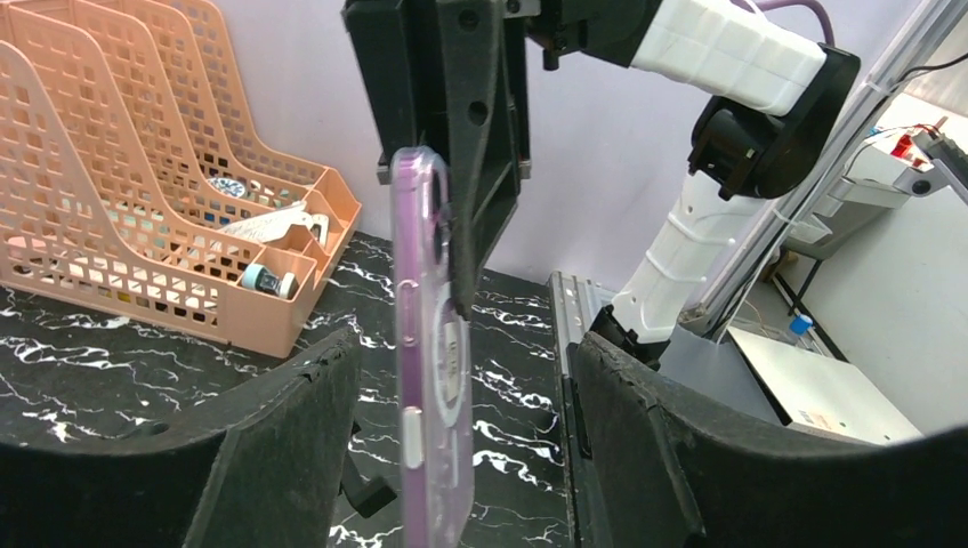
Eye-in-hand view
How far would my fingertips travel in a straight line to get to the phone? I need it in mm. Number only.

23

